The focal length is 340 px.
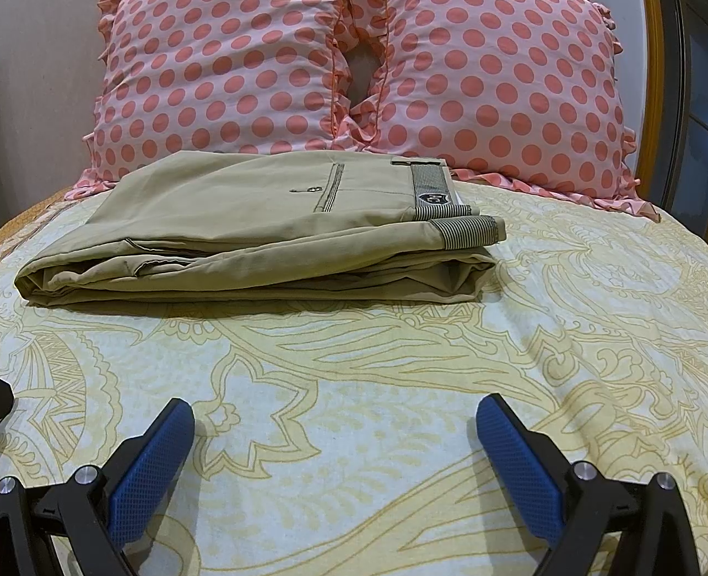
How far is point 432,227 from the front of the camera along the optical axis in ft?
0.54

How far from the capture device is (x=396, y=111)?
1.336 feet

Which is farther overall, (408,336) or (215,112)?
(215,112)

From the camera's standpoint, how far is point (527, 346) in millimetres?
144

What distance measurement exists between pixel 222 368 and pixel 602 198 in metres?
0.52

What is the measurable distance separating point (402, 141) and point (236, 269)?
0.34 metres

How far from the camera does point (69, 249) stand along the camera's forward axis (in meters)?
0.15

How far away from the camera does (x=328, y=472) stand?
3.72 inches

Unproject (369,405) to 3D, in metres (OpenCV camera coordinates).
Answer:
(0.006, 0.042, 0.118)

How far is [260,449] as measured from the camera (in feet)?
0.33

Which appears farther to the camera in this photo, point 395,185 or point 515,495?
point 395,185

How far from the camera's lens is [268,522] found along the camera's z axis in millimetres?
78

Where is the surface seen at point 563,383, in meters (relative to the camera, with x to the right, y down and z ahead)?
(0.089, 0.038, 0.119)

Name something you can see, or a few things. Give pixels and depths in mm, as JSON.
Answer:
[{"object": "khaki pants", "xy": [249, 233], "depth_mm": 163}]

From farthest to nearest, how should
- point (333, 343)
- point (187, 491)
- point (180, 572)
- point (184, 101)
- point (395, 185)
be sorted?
point (184, 101)
point (395, 185)
point (333, 343)
point (187, 491)
point (180, 572)

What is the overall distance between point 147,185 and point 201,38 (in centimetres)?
28.4

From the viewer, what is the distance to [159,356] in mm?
134

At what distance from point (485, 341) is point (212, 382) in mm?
120
